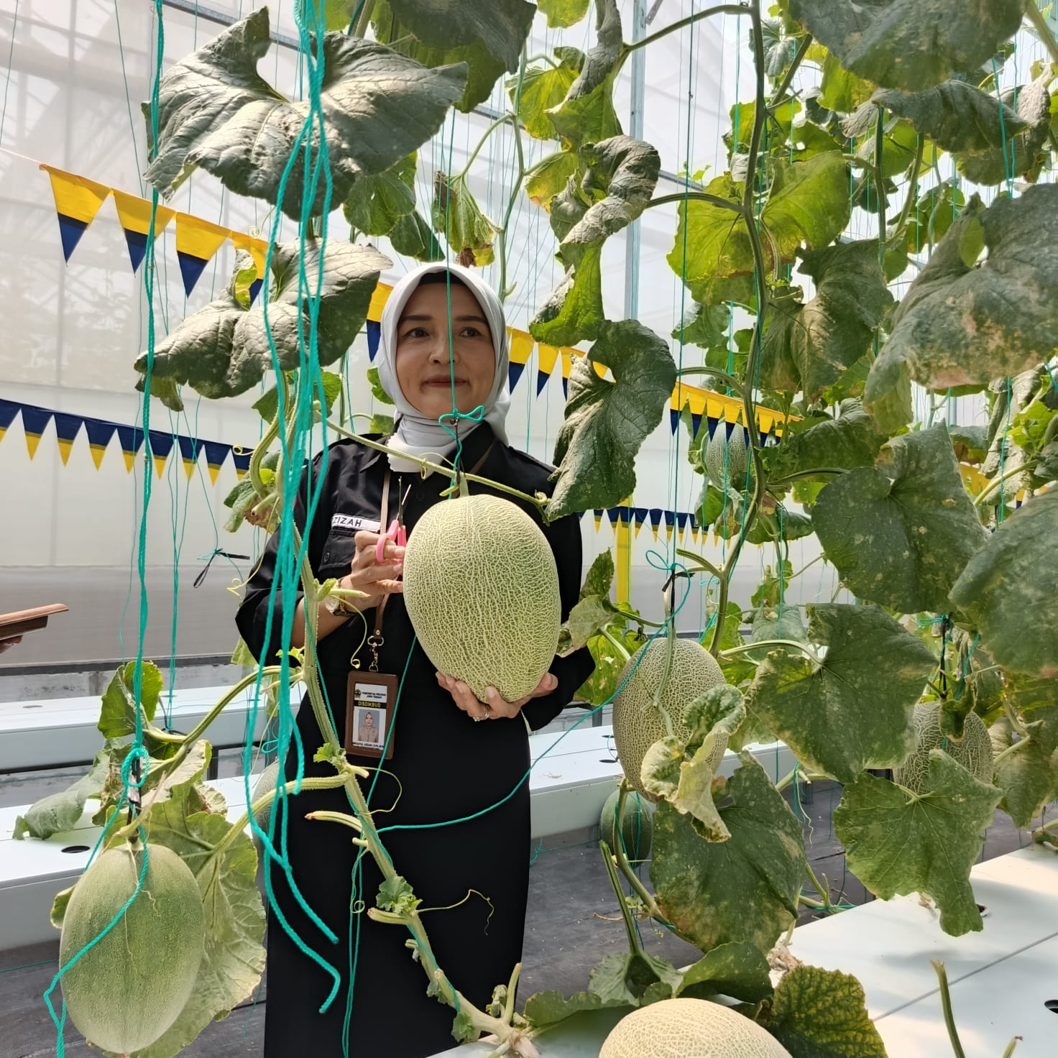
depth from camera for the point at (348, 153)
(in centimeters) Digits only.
109.1

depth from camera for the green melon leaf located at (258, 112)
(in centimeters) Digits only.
112.4

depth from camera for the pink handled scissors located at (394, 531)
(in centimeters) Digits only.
160.3

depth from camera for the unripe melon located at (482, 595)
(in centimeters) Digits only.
147.5

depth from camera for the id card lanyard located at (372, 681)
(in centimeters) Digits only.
180.6

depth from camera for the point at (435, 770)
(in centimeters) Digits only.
195.5

